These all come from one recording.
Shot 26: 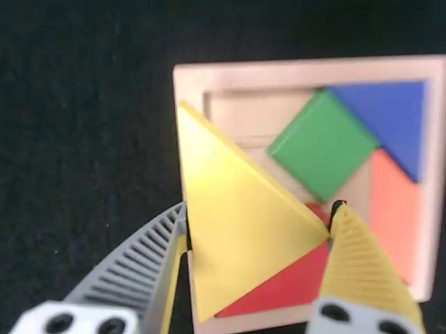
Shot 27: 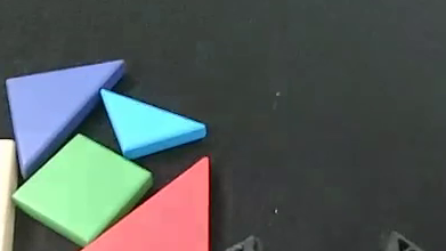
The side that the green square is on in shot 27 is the left.
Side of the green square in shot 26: right.
